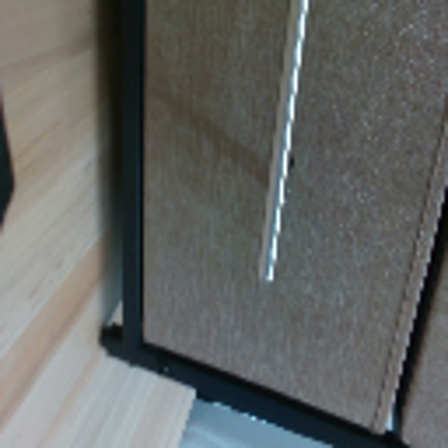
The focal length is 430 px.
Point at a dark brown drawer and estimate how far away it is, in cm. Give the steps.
Pixel: (211, 194)
Edge pixels: (145, 215), (418, 215)
Span in the image = 418 − 145 = 273 px
Actual span ≈ 18.5 cm
Distance from the camera = focal length × actual span ÷ span in the image = 430 × 18.5 ÷ 273 = 29.1 cm
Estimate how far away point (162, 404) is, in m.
0.569
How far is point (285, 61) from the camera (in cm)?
24.0
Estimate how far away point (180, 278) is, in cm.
32.8
